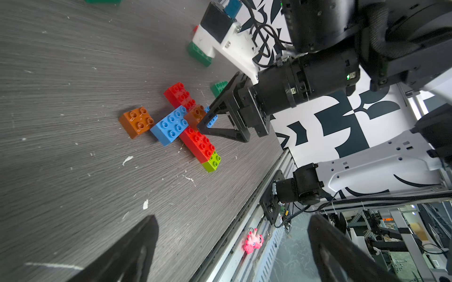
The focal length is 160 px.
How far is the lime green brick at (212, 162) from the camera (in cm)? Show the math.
Physical size ≈ 3.6 cm
Edges: (206, 169), (219, 156)
Size in pixels = √((219 − 206)² + (169 − 156)²) = 18 px
Distance = focal length × physical size ÷ size in pixels = 160 × 3.6 ÷ 18 = 32.0 cm
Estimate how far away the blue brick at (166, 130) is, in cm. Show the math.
Physical size ≈ 5.1 cm
Edges: (157, 138), (183, 117)
Size in pixels = √((183 − 157)² + (138 − 117)²) = 33 px
Distance = focal length × physical size ÷ size in pixels = 160 × 5.1 ÷ 33 = 24.7 cm
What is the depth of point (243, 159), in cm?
43.3
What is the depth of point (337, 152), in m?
0.68
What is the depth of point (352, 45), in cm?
15.8
